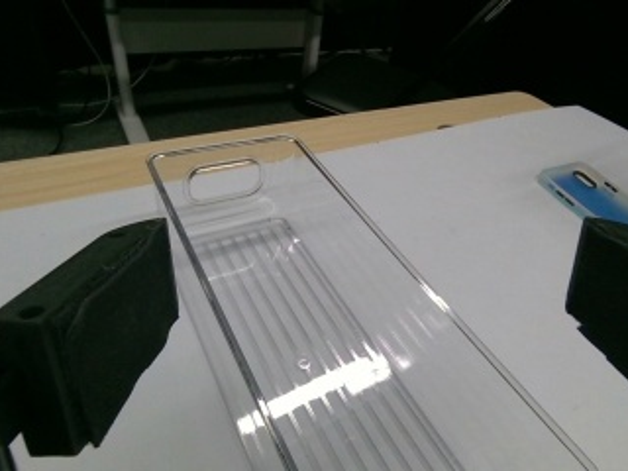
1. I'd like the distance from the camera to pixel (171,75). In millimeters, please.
1908 mm.
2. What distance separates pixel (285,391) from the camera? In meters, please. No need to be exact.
0.23 m.
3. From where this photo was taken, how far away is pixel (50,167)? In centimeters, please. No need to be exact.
38 cm.
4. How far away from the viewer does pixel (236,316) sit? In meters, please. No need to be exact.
0.27 m.
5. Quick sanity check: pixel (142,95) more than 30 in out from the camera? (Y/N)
Y.
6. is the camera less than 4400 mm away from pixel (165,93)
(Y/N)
Y.
